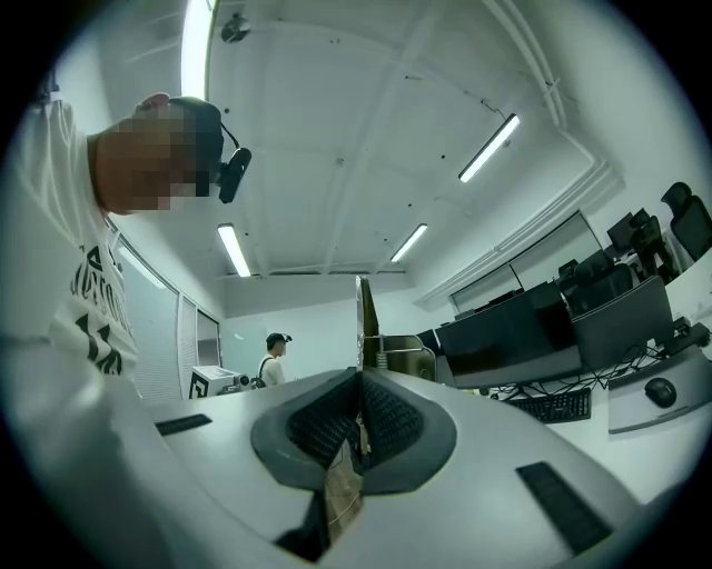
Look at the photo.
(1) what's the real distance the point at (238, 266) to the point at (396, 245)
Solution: 3.54 m
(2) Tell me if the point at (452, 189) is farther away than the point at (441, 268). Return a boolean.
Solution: false
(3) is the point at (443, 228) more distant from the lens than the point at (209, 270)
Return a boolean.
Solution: true
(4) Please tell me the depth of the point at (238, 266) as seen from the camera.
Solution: 2.27 m
